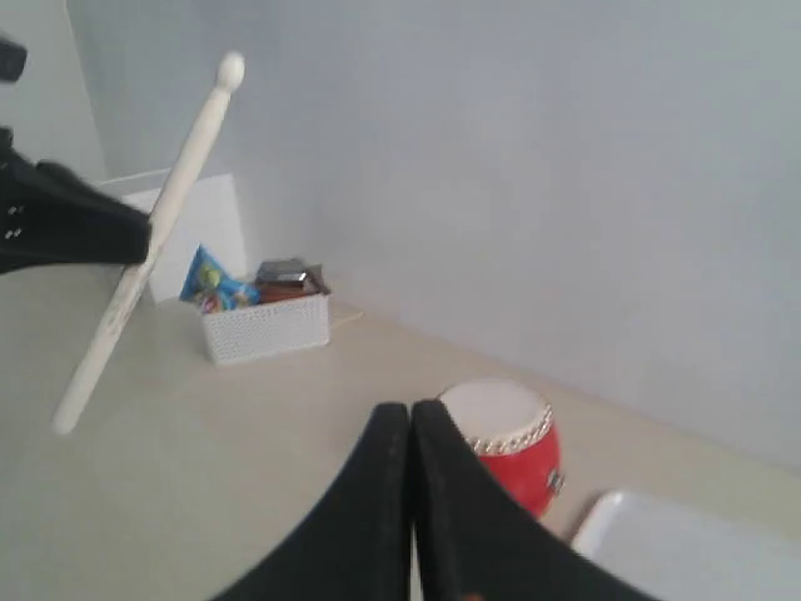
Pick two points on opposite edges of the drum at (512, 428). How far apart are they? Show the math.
True size ≈ 13.8 cm
Edge pixels: (476, 380), (559, 491)
Size in pixels = √((559 - 476)² + (491 - 380)²) = 139 px
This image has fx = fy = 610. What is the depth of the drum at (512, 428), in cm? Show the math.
Depth = focal length · true size / size in pixels = 610 · 13.8 / 139 = 60.6 cm
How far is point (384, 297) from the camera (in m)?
1.155
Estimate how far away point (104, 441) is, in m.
0.869
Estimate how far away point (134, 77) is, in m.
1.723
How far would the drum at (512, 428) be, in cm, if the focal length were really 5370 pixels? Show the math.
Depth = focal length · true size / size in pixels = 5370 · 13.8 / 139 = 533.1 cm
